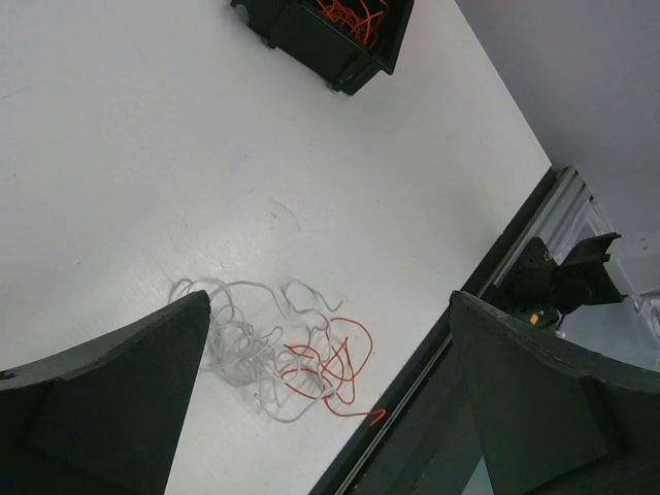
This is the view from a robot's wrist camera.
1. camera to pixel (509, 170) distance pls
a. 0.997 m
b. 1.522 m
c. 0.653 m
d. 2.324 m
c.
2. Q: distance between pixel (509, 170) and pixel (390, 206)?
a. 0.827 m
b. 1.454 m
c. 0.267 m
d. 0.470 m
c.
3. Which is closest to the camera between pixel (183, 432) and pixel (390, 206)?
a. pixel (183, 432)
b. pixel (390, 206)
a.
4. How far from the camera would you say pixel (200, 117) is?
a. 0.220 m
b. 0.405 m
b.
5. Are the camera and pixel (365, 81) more than 0.3 m apart?
a. No
b. Yes
b.
6. Under 0.9 m from the camera, pixel (417, 461)?
a. No
b. Yes
b.
7. Estimate the distance from the camera to pixel (238, 106).
a. 0.428 m
b. 0.848 m
a.
8. What is the Euclidean distance between pixel (365, 81) and pixel (238, 106)?
a. 0.039 m
b. 0.155 m
c. 0.078 m
b.
